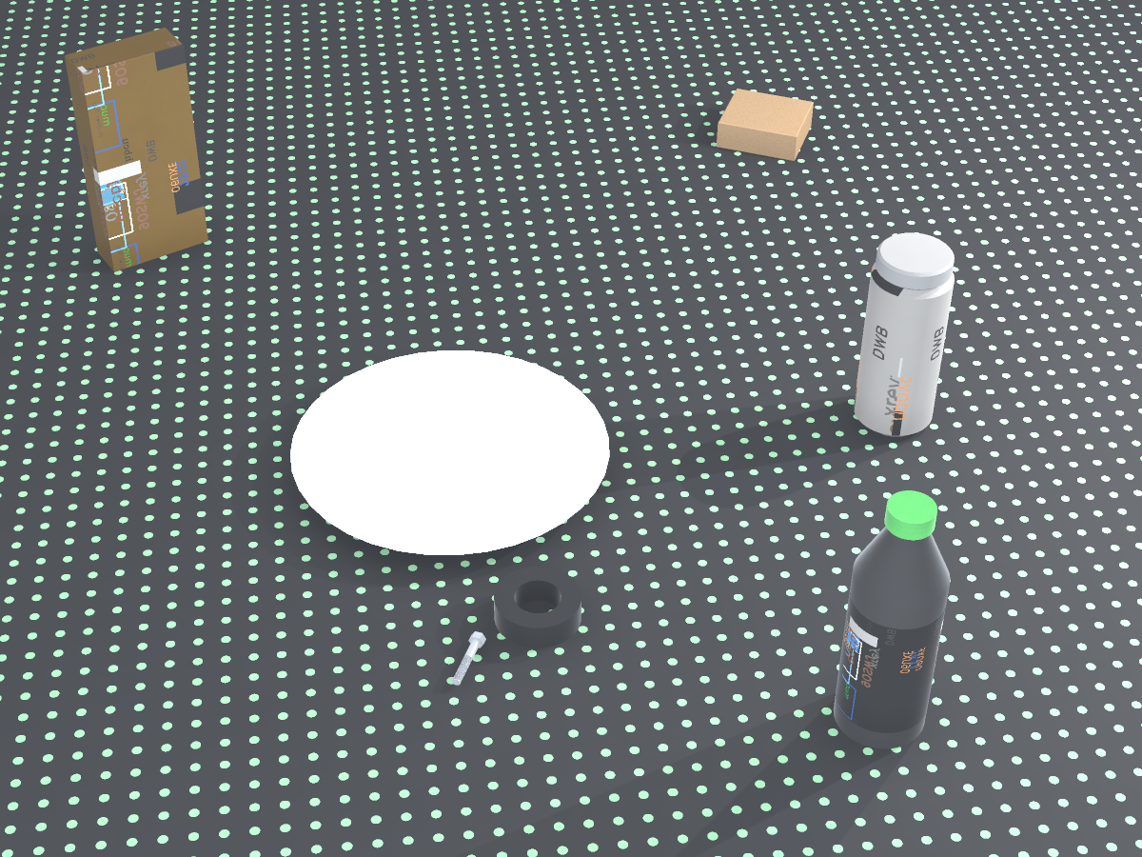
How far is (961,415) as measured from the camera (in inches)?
60.59

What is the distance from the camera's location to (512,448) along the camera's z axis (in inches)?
58.89

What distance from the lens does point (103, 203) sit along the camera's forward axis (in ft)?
5.351

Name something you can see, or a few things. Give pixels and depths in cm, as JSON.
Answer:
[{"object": "bolt", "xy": [464, 665], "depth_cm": 131.8}, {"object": "box", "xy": [764, 124], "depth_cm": 182.2}]

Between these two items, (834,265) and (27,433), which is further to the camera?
(834,265)

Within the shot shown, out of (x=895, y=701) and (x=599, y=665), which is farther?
(x=599, y=665)

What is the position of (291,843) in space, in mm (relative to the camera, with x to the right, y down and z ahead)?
(-170, 253, 1211)

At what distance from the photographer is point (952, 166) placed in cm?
182.0

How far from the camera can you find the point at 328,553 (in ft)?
4.628

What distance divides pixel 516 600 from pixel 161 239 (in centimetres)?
52.5

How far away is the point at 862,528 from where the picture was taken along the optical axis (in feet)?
4.717

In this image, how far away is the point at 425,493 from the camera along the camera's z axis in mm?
1455

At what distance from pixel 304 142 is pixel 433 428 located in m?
0.445

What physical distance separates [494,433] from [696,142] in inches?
18.37

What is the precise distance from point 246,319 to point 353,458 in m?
0.209

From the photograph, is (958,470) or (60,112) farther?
(60,112)

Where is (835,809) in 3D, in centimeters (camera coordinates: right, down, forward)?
(16.4, 23.7, 123.6)

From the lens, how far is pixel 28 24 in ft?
6.596
